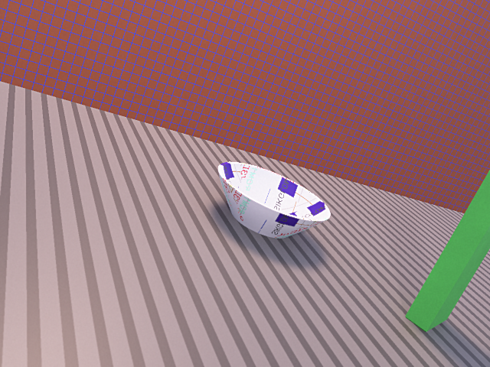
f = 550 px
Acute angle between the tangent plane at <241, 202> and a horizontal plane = 54 degrees
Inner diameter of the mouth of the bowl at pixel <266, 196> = 3 in
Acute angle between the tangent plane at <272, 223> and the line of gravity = 38 degrees
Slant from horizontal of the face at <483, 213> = 90 degrees
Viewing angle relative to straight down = 73 degrees
